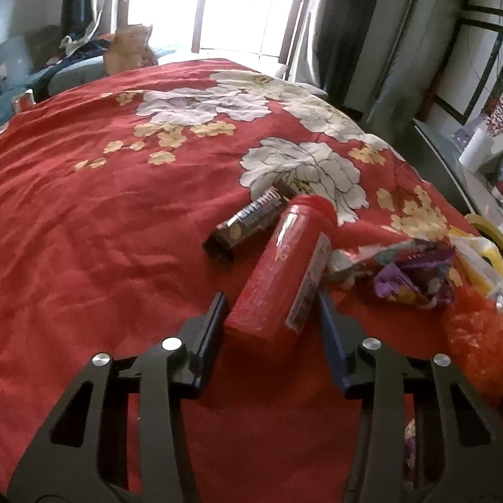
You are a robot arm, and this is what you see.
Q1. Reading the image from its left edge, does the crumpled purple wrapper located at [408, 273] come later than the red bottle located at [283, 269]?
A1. Yes

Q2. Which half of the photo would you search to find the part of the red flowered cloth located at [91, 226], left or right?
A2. Left

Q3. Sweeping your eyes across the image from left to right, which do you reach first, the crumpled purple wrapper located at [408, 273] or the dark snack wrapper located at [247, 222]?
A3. The dark snack wrapper

